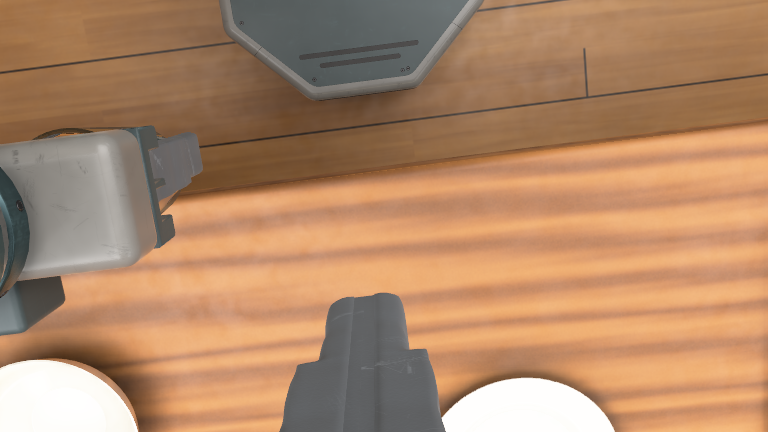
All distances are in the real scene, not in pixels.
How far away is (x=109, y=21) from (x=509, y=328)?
1.287m

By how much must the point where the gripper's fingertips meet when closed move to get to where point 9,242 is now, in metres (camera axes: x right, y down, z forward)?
(-0.118, -0.026, 0.018)

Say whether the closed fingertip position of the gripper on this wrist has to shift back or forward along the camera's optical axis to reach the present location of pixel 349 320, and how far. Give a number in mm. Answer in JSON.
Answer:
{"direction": "back", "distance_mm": 23}

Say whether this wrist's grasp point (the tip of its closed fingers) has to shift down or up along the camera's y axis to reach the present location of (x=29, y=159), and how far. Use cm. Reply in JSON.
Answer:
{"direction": "up", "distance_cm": 5.4}

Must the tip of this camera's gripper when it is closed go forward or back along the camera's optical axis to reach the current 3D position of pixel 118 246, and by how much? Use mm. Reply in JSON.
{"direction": "forward", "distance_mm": 30}

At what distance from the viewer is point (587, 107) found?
1.705 metres

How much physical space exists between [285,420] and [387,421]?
0.83 inches

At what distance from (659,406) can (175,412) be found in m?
0.630

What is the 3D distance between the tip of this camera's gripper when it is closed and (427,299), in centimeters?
65.8

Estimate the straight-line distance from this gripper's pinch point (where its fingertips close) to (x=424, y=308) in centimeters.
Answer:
66.2

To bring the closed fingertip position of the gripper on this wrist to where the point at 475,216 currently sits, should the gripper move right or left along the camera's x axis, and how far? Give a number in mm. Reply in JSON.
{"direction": "right", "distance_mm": 116}

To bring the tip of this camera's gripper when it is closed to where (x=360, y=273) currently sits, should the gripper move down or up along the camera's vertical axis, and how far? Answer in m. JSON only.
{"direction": "down", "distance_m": 0.036}

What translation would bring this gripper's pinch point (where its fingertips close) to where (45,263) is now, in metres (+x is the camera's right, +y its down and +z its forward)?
(-0.113, -0.019, 0.031)

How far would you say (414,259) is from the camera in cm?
84.6

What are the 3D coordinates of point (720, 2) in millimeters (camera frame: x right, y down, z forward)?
(817, -519, 1658)

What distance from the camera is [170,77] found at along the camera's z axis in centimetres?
167.5

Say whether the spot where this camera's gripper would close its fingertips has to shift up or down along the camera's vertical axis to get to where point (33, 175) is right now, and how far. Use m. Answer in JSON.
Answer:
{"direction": "up", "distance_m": 0.049}

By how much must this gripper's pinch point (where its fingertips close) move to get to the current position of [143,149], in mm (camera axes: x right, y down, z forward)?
(-87, -60, 53)

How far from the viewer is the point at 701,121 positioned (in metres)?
1.716

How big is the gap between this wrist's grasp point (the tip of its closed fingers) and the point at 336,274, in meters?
0.647
